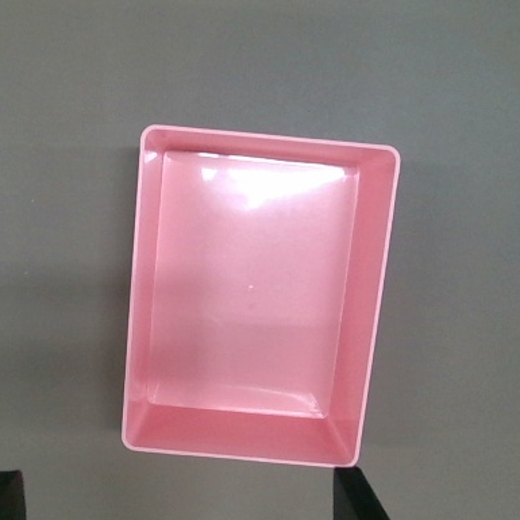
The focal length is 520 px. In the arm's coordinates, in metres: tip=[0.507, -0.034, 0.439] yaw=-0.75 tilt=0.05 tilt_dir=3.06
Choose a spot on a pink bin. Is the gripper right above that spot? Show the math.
Pink bin: pixel (373, 312)
Where the gripper would land: (215, 283)
Gap right in the picture: about 0.159 m
Gap up in the picture: about -0.019 m
Picture right, in the arm's axes = (cos(yaw), sin(yaw)) = (cos(-0.75), sin(-0.75)) = (0.732, -0.682)
Picture up, in the arm's axes = (-sin(yaw), cos(yaw)) = (0.682, 0.732)
Move = gap right * picture right + gap up * picture up = 0.159 * (0.732, -0.682) + (-0.019) * (0.682, 0.732) = (0.103, -0.122) m
Target = tip + move = (0.507, -0.034) + (0.103, -0.122) = (0.610, -0.156) m
Distance to move = sqrt(0.103^2 + (-0.122)^2) = 0.160 m
Lined up (within 0.02 m)? 0.160 >= 0.02, so no
